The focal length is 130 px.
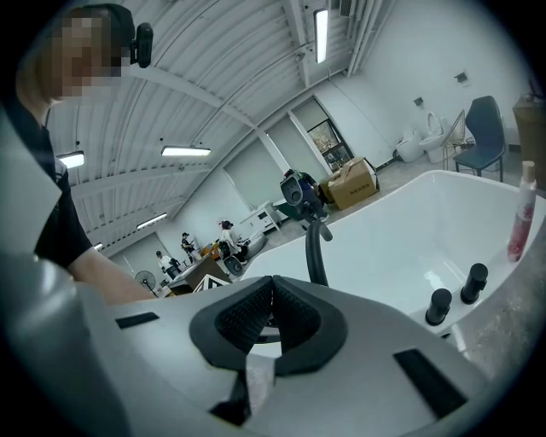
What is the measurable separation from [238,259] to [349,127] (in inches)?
159.91

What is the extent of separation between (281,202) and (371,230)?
2433 millimetres

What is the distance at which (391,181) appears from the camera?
1846 mm

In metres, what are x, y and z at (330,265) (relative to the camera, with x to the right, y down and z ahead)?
(0.387, 0.347, 0.845)

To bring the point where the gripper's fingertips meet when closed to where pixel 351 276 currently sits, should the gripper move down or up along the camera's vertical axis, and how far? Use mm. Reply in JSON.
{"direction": "down", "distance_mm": 373}

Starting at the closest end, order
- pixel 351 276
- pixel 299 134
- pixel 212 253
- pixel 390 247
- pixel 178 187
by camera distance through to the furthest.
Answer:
pixel 390 247
pixel 351 276
pixel 299 134
pixel 178 187
pixel 212 253

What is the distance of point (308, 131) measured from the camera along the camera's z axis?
3009mm

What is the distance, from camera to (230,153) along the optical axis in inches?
138.31

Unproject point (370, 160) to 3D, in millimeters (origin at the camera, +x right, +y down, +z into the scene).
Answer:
(2392, -1396, 2690)

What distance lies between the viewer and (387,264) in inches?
26.75

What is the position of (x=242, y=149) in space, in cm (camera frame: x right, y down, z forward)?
(-97.1, -193.9, 347.2)

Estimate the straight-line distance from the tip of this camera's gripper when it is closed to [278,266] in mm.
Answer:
899

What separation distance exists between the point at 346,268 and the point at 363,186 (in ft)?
5.58

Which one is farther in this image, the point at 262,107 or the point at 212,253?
the point at 212,253

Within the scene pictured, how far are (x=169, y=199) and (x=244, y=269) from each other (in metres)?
3.78

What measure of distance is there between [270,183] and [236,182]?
3.602 feet

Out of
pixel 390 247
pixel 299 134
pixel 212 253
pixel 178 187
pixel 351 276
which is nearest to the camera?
pixel 390 247

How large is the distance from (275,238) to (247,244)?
2.156 feet

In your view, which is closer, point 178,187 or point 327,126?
point 327,126

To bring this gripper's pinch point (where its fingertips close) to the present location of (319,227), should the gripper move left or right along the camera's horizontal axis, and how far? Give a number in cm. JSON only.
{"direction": "right", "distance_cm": 8.5}

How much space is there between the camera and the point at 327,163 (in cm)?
321.9

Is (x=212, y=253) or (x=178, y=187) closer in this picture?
(x=178, y=187)

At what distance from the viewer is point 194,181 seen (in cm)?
393.8

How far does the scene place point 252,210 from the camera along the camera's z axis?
4.04 metres

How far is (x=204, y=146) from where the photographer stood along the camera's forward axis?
106.62 inches

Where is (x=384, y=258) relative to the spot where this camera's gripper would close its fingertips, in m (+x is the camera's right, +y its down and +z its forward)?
(0.729, 0.228, 0.584)

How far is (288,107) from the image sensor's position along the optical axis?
2744 mm
